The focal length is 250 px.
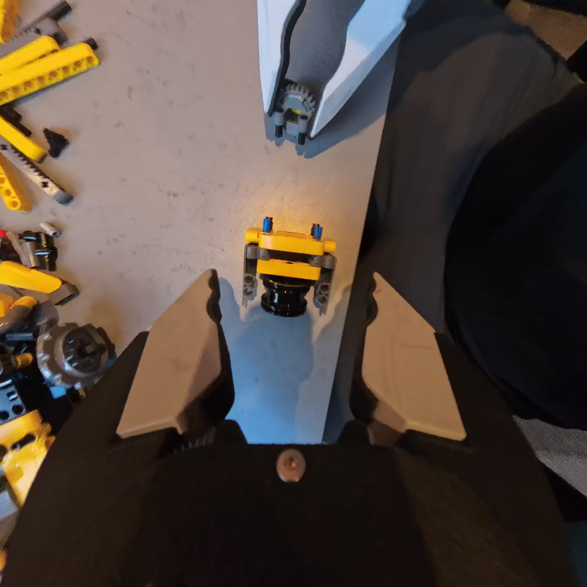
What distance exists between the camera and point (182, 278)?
0.173 meters

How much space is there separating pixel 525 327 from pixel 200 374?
254 mm

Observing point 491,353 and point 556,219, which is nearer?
point 556,219

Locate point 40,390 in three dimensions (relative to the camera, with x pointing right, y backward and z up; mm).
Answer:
(-150, -146, -57)

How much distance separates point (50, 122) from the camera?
0.162 m

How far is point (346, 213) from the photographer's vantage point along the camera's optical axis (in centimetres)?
17.8

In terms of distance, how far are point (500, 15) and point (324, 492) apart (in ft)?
1.413

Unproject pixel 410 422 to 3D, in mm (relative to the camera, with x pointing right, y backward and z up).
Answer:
(29, -61, -32)

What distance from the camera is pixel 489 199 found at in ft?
0.772

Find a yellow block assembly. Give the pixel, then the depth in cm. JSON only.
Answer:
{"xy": [289, 259], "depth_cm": 15.5}

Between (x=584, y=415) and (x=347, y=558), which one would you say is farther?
(x=584, y=415)

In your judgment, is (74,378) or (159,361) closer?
(159,361)

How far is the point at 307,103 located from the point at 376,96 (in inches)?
2.48

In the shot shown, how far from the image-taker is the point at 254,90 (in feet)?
0.559

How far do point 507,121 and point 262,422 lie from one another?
1.233 feet

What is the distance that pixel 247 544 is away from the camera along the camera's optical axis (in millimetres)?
40

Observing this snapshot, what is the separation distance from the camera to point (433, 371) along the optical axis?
7.4 centimetres

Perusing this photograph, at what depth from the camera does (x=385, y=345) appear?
0.083 metres
